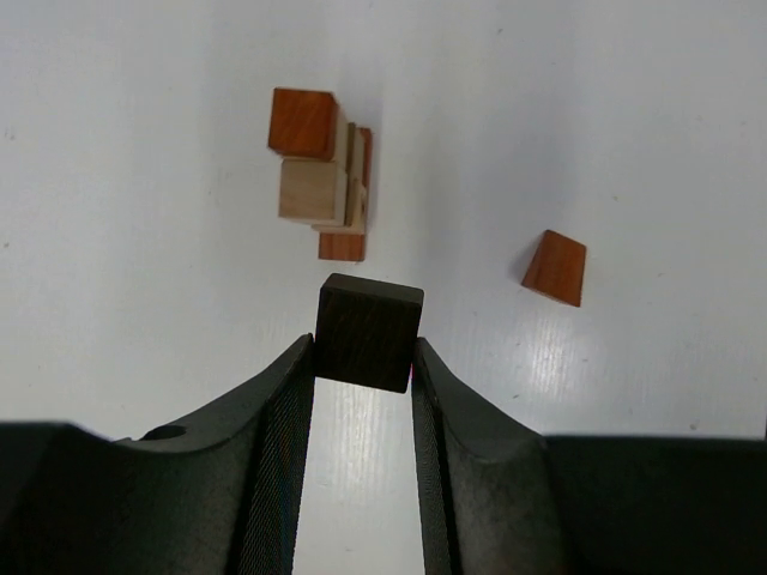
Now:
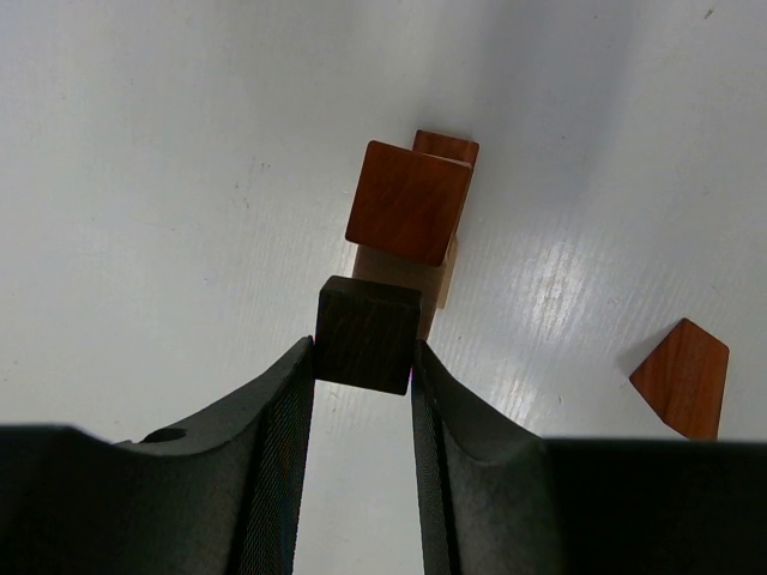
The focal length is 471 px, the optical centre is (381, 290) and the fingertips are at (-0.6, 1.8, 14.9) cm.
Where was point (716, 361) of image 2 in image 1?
[575, 254]
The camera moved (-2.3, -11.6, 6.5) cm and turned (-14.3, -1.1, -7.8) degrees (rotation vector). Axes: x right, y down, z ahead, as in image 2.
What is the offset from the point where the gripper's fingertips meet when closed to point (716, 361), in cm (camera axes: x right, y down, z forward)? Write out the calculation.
In image 1: (575, 254)
Lens distortion: small
With the camera's turn undone = (575, 254) rotated by (14.3, 1.1, 7.8) degrees = (606, 160)
Disparity in y = 160 - 361 = -201 px
Pixels from centre = 160 - 290 = -130 px
Depth = (focal length · move down - pixels from centre · move ahead) / disparity = (471 · (-11.6) - (-130) · 6.5) / (-201) = (-5463.6 - (-845)) / (-201) = -4618.6 / (-201) = 23.0 cm
Right of the camera ≈ 16.6 cm
Down from the camera ≈ 3.5 cm
Offset = (right, down, depth) - fingertips = (16.6, 3.5, 23.0) - (-0.6, 1.8, 14.9) = (17.2, 1.7, 8.1) cm
Is that point where the fingertips would close? no
